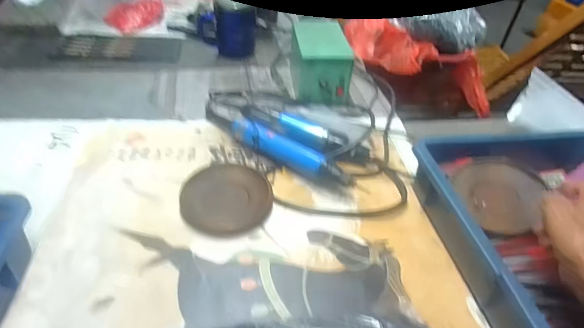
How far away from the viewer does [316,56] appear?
63.4 centimetres

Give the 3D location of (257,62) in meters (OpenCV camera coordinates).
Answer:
(-0.073, -0.215, 0.811)

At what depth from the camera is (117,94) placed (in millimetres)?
692

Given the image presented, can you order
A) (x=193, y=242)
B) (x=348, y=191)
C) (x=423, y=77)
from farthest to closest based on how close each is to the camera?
(x=423, y=77), (x=348, y=191), (x=193, y=242)

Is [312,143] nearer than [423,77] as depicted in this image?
Yes

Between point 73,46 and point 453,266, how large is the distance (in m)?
0.808

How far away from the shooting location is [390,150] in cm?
62.7

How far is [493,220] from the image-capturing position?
455 mm

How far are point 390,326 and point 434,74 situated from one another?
28.67 inches

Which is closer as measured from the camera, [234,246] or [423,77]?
[234,246]

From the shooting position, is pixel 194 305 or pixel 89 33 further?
pixel 89 33

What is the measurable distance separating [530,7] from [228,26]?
77.52 inches

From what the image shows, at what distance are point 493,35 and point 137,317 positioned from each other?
7.458ft

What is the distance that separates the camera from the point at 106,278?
410 mm

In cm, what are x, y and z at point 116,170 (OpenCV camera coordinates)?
(-24.5, 1.0, 53.4)

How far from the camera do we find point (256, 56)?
32.63 inches

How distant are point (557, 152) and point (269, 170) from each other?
420 mm

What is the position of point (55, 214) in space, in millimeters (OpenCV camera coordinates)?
(-294, 62, 474)

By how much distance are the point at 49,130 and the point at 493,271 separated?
62.5 centimetres

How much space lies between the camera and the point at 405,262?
455 mm

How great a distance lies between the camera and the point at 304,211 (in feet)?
1.658

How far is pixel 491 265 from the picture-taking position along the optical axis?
373 millimetres

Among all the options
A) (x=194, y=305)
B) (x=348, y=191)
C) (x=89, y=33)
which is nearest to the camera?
(x=194, y=305)
